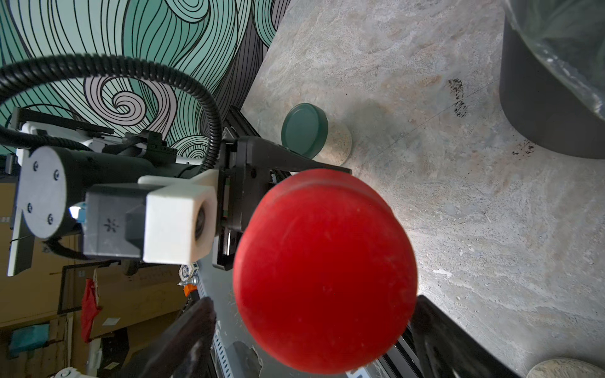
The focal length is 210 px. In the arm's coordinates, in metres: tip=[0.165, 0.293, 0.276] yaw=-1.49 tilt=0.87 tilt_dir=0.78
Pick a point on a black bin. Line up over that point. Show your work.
Black bin: pixel (549, 115)
Where the gripper would land: (309, 307)
Gap right in the picture ~ 0.123 m
Gap up in the picture ~ 0.123 m
Picture right, in the arm's axes = (cos(yaw), sin(yaw)) = (cos(-1.49), sin(-1.49)) = (0.081, -0.997)
Picture up, in the arm's axes = (-sin(yaw), cos(yaw)) = (0.997, 0.081)
Move = gap right * picture right + gap up * picture up = 0.123 * (0.081, -0.997) + 0.123 * (0.997, 0.081) = (0.133, -0.113) m
New position = tip + move = (0.165, 0.293) + (0.133, -0.113) = (0.298, 0.180) m
Distance to move = sqrt(0.133**2 + (-0.113)**2) = 0.175 m
Lined up already (within 0.02 m)? 0.175 >= 0.02, so no
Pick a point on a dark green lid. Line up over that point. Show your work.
Dark green lid: pixel (304, 129)
Where the gripper would land: (309, 307)
Gap right in the picture ~ -0.131 m
Gap up in the picture ~ 0.169 m
Picture right, in the arm's axes = (cos(yaw), sin(yaw)) = (cos(-1.49), sin(-1.49)) = (0.081, -0.997)
Picture up, in the arm's axes = (-sin(yaw), cos(yaw)) = (0.997, 0.081)
Move = gap right * picture right + gap up * picture up = -0.131 * (0.081, -0.997) + 0.169 * (0.997, 0.081) = (0.158, 0.144) m
New position = tip + move = (0.165, 0.293) + (0.158, 0.144) = (0.323, 0.437) m
Distance to move = sqrt(0.158**2 + 0.144**2) = 0.214 m
Lined up already (within 0.02 m)? 0.214 >= 0.02, so no
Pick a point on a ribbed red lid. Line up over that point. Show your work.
Ribbed red lid: pixel (324, 271)
Where the gripper would land: (309, 307)
Gap right in the picture ~ 0.024 m
Gap up in the picture ~ 0.021 m
Picture right, in the arm's axes = (cos(yaw), sin(yaw)) = (cos(-1.49), sin(-1.49)) = (0.081, -0.997)
Picture up, in the arm's axes = (-sin(yaw), cos(yaw)) = (0.997, 0.081)
Move = gap right * picture right + gap up * picture up = 0.024 * (0.081, -0.997) + 0.021 * (0.997, 0.081) = (0.023, -0.022) m
New position = tip + move = (0.165, 0.293) + (0.023, -0.022) = (0.188, 0.271) m
Distance to move = sqrt(0.023**2 + (-0.022)**2) = 0.032 m
Lined up already (within 0.02 m)? 0.032 >= 0.02, so no
